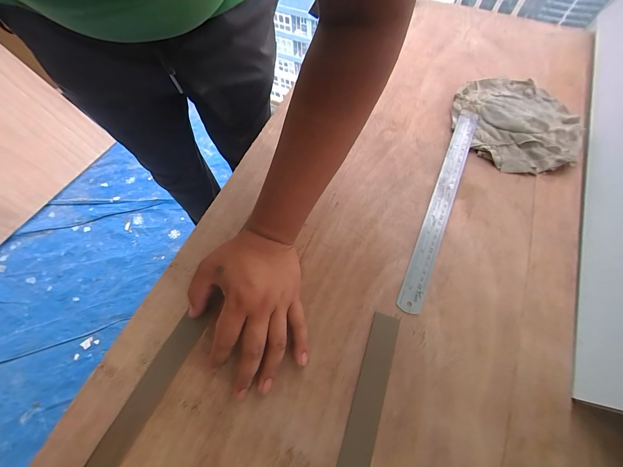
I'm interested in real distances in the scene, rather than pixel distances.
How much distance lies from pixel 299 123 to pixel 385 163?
0.171 meters

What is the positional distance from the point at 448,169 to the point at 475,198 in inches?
2.10

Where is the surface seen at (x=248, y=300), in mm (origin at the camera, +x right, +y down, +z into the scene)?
(-59, 63, 256)

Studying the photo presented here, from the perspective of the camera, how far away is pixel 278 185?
0.916ft

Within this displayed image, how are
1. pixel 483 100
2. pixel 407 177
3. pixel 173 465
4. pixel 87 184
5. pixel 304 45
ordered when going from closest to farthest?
pixel 173 465 < pixel 407 177 < pixel 483 100 < pixel 304 45 < pixel 87 184

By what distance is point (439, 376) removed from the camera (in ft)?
0.905

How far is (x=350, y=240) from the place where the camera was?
34.4 cm

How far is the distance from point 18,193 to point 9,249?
21.3cm

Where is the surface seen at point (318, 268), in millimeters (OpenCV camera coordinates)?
(8, 43, 327)

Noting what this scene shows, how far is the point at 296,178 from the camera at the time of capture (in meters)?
0.272

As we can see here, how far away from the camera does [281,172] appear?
27.8cm

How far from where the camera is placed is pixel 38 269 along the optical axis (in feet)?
3.178

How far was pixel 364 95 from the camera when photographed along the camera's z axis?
0.267 m

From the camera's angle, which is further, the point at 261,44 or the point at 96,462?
the point at 261,44

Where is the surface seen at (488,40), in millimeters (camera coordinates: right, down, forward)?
(337, -367, 514)

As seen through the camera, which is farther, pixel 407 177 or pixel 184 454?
pixel 407 177

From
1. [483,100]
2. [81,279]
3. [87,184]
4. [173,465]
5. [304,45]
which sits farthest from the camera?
[87,184]

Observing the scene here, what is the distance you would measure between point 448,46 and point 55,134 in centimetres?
140.5

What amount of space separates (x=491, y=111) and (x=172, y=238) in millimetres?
1027

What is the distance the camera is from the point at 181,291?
31.8 cm

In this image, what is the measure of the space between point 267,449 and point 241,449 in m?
0.024

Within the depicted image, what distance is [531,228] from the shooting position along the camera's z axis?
0.344 m

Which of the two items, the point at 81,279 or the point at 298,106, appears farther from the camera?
the point at 81,279
